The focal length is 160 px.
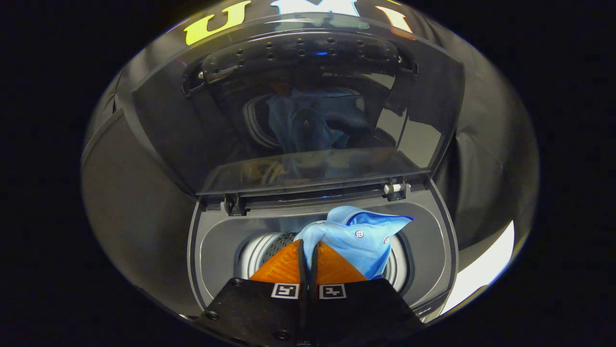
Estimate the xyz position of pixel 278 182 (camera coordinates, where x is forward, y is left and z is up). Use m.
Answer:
(0.191, 0.042, -0.010)

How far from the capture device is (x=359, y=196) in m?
0.200

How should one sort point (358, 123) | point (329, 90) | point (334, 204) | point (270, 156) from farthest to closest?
point (334, 204), point (270, 156), point (358, 123), point (329, 90)

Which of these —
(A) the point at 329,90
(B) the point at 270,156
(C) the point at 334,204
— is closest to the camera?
(A) the point at 329,90

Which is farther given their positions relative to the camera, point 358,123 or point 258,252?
point 258,252

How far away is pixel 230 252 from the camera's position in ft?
0.671

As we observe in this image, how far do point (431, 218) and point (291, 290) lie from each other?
0.685 ft

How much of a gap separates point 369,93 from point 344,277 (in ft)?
0.525

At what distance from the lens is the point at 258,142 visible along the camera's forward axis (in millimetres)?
156

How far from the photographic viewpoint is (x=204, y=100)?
0.343 ft

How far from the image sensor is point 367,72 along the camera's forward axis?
0.092 metres

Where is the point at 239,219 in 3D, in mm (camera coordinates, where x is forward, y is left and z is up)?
(193, 102, -71)

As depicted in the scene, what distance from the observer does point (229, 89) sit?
0.336 ft

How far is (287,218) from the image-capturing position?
192 millimetres

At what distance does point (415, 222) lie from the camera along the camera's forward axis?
187mm

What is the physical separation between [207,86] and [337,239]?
20.3 cm

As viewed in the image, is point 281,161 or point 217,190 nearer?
point 281,161

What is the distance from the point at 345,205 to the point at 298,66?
0.182 meters

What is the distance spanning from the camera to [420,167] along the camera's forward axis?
17.3 centimetres

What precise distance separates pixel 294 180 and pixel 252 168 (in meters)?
0.055

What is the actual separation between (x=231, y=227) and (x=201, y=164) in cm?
11.7

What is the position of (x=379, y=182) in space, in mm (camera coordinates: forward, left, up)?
(189, -88, -10)

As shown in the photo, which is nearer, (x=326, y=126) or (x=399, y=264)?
(x=326, y=126)
